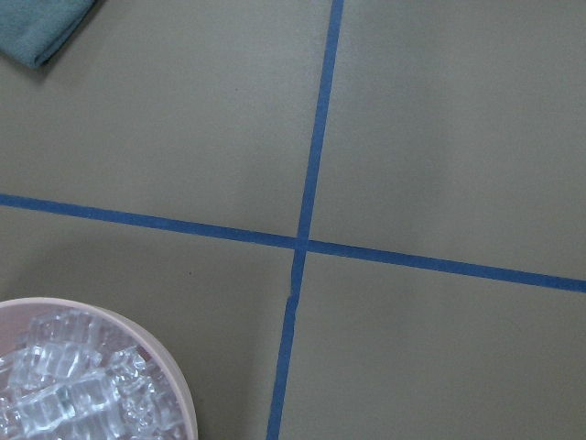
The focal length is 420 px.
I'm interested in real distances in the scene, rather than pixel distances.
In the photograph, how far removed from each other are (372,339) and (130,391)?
7.43 inches

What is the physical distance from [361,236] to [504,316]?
13.6 cm

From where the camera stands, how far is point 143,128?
0.372 m

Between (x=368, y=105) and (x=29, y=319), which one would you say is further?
(x=368, y=105)

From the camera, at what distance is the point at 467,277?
35.4 centimetres

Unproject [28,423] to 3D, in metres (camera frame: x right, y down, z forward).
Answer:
(-0.185, 0.143, 0.294)

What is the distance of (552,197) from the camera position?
14.15 inches

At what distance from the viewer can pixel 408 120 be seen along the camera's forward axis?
36.8 centimetres

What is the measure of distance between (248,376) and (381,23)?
326 mm

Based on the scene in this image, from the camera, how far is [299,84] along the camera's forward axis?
373 millimetres

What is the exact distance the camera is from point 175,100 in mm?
374

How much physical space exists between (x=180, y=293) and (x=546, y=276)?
30.7 cm

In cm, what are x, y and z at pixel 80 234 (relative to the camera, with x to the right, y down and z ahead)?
(-18.4, 1.3, 36.4)

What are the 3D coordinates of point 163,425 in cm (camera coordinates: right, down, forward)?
(-9.1, 14.4, 29.4)

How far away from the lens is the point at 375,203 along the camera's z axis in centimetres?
36.2

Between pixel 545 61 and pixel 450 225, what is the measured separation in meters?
0.169

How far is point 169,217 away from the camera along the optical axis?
36.4 cm

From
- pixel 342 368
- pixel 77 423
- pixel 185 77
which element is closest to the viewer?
pixel 77 423

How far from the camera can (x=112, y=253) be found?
362mm

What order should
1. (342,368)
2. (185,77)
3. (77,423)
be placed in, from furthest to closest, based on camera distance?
(185,77), (342,368), (77,423)

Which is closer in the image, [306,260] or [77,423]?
[77,423]

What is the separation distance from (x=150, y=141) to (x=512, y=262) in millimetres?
326
